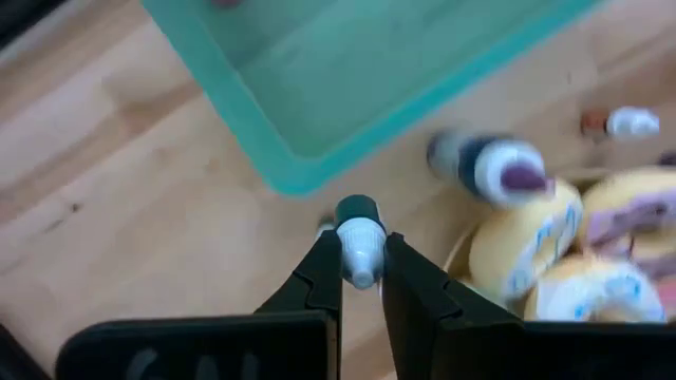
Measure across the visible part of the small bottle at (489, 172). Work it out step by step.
Real size ≈ 3.3 cm
Opposite edges: (486, 201), (494, 135)
Size in pixels = √((494 - 486)² + (201 - 135)²) = 66 px
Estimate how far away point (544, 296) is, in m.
0.22
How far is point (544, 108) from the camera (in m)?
0.24
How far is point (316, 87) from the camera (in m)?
0.24
